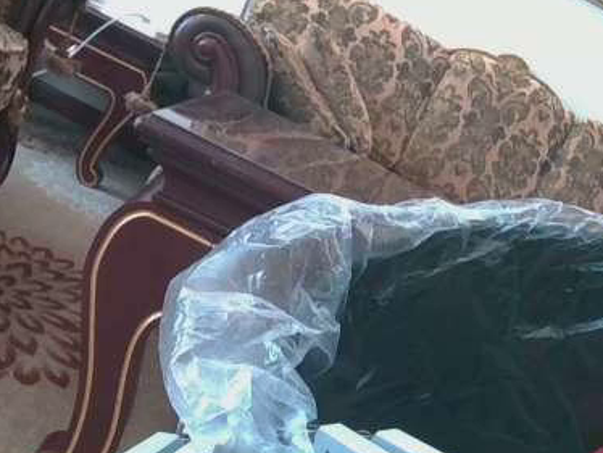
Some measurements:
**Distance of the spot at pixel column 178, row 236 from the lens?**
68.3 centimeters

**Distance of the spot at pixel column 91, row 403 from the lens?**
73.1 centimeters

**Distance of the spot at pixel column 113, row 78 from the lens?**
188.3 centimeters

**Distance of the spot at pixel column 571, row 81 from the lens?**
272.7 centimeters

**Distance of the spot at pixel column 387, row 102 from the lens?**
240.7 centimeters

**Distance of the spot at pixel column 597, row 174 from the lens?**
248.4 centimeters

